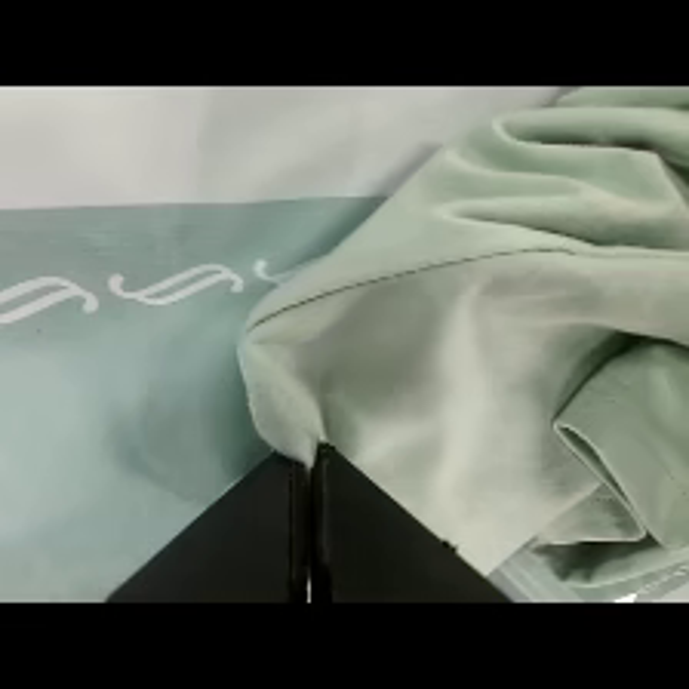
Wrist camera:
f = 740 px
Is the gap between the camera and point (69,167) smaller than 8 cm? nope
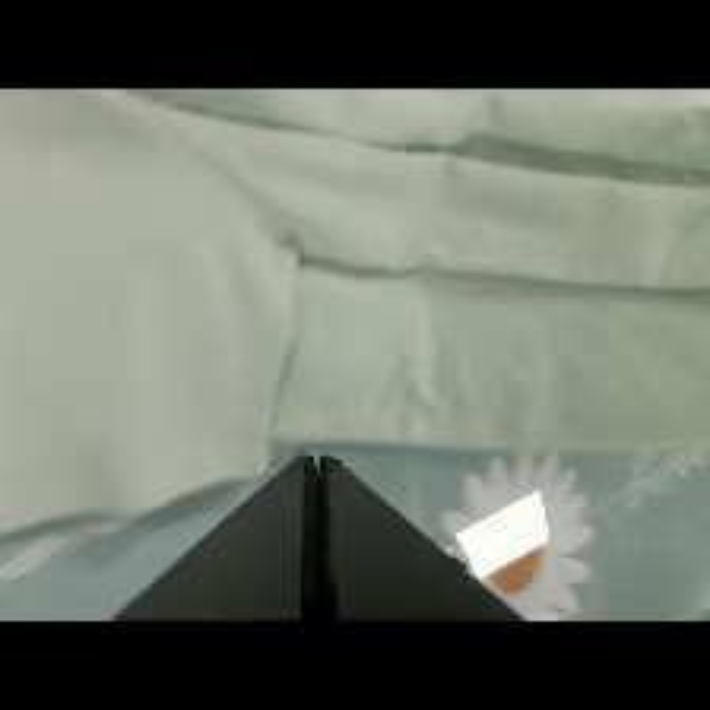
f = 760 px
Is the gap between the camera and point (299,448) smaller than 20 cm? nope
